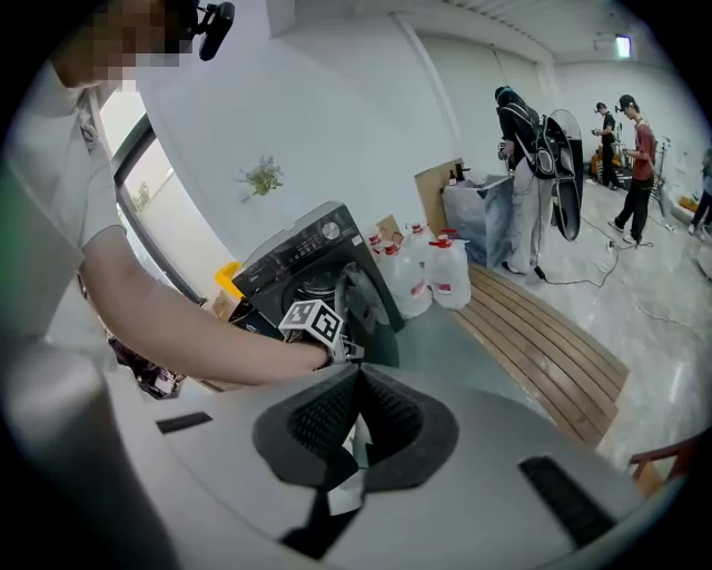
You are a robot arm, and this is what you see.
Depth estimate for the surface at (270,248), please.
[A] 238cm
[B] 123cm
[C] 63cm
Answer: C
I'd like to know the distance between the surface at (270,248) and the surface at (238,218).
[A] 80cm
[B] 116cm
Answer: A
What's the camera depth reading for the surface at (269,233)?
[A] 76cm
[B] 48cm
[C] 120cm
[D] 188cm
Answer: C
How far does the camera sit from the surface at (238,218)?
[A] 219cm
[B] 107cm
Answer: B
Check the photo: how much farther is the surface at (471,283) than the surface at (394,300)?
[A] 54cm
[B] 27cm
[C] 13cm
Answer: B
